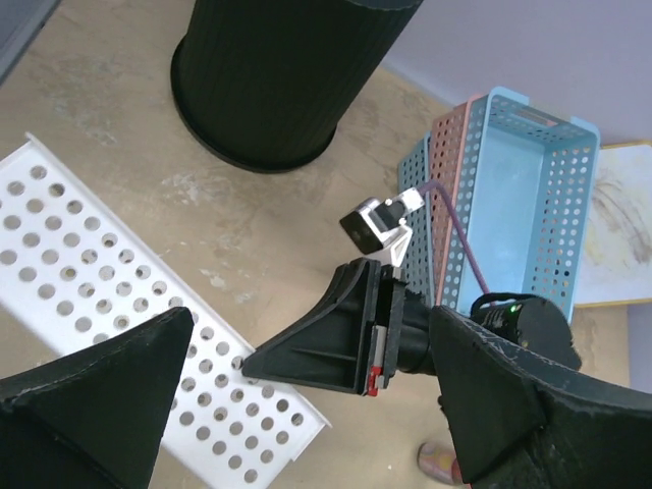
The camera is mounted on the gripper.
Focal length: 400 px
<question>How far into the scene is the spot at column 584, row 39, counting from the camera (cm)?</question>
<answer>Somewhere near 58.9 centimetres.</answer>
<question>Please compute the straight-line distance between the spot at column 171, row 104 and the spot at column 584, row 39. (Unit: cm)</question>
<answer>They're about 60.5 centimetres apart.</answer>
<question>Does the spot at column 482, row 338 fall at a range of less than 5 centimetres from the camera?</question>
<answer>No</answer>
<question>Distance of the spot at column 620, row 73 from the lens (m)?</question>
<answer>Estimated at 0.625 metres.</answer>
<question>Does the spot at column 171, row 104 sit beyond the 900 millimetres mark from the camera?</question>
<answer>No</answer>
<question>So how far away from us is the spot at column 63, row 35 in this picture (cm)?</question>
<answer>About 46.6 centimetres from the camera.</answer>
